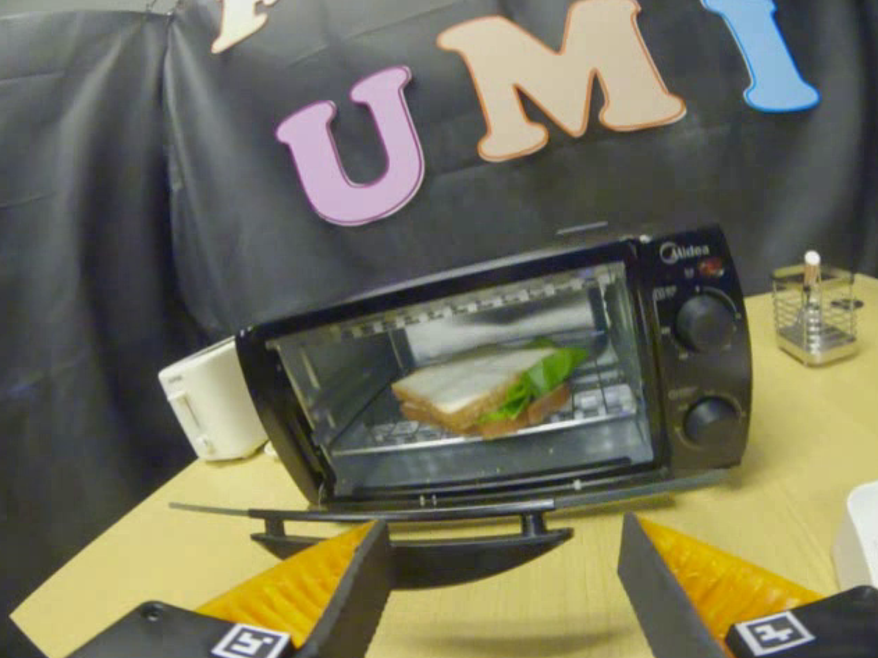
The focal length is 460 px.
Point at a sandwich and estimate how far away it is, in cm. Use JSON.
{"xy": [493, 391], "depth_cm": 32.4}
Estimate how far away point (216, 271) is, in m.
0.842
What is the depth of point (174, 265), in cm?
80.7
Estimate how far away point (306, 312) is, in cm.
29.1
